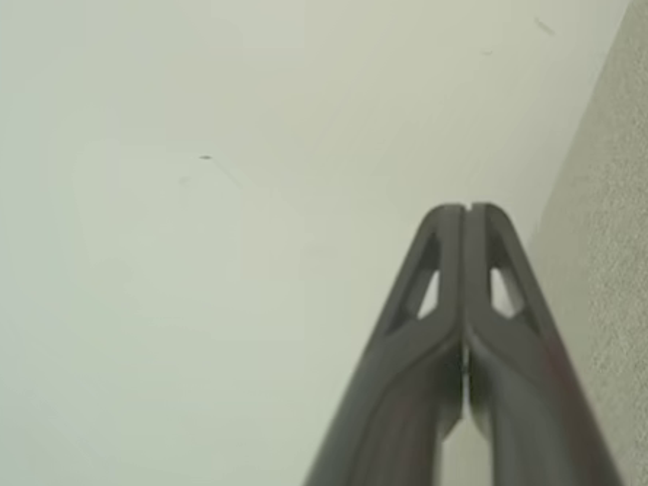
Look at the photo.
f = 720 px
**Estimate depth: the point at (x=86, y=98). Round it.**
about 60 centimeters

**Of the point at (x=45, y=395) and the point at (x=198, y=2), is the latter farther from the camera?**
no

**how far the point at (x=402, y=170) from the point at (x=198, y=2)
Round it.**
about 21 centimeters

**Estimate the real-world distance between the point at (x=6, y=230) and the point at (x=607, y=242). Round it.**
about 54 centimeters

